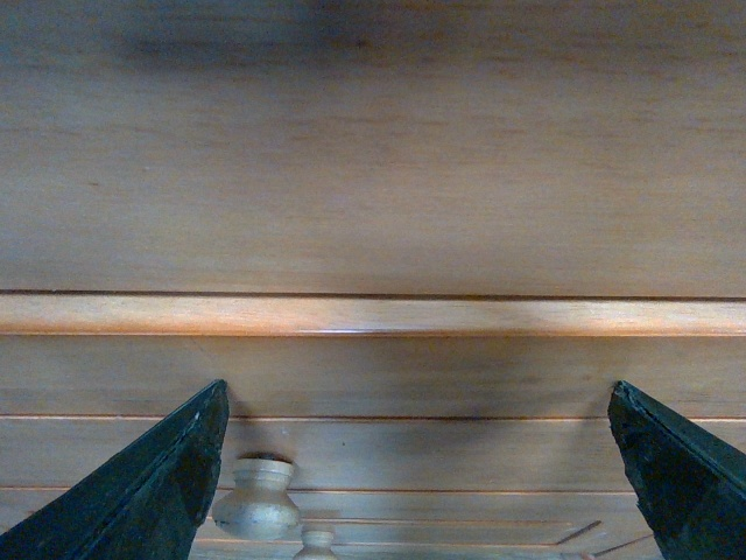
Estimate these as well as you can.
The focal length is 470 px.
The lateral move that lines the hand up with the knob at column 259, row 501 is 3.8 centimetres to the left.
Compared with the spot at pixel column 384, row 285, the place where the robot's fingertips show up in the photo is lower.
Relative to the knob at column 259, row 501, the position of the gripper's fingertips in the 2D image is higher.
